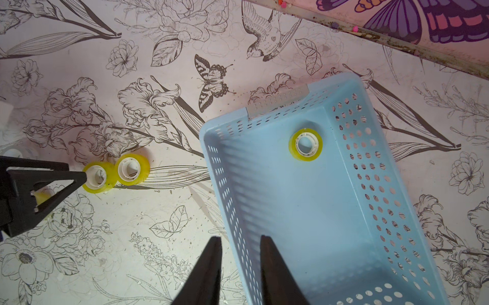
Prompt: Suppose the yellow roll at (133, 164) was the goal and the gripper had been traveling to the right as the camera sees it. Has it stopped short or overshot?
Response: overshot

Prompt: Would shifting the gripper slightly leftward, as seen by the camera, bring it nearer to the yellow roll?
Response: yes

